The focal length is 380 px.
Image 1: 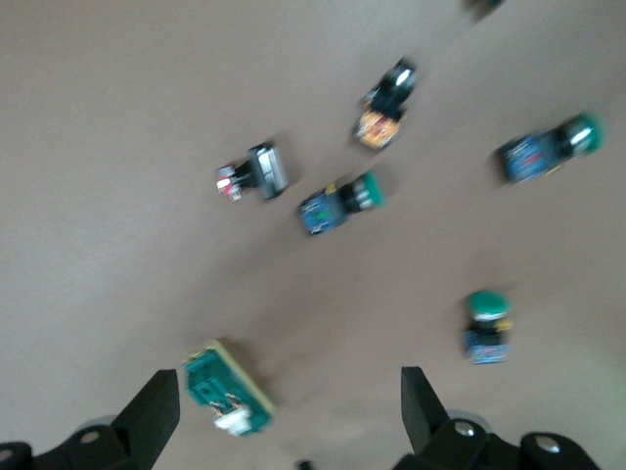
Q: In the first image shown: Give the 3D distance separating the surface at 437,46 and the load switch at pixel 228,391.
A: 410mm
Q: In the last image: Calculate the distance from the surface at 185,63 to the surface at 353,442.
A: 487mm
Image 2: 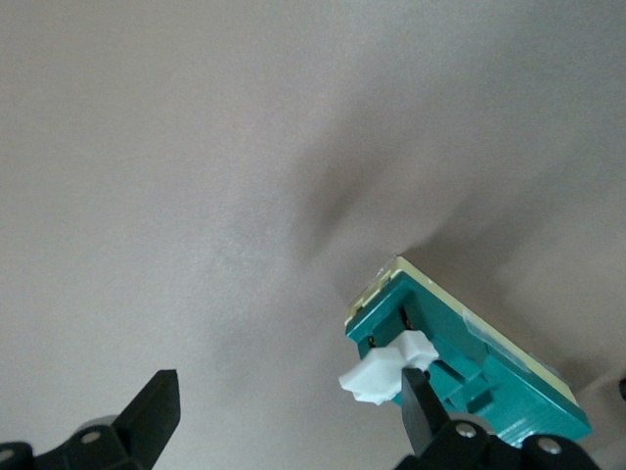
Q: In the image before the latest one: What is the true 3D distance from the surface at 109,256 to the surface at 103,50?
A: 208mm
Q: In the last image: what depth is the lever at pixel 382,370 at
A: 148mm
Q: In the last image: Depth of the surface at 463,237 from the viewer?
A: 184mm
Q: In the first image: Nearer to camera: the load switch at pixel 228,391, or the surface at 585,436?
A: the load switch at pixel 228,391
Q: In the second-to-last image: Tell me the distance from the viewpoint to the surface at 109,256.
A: 415mm
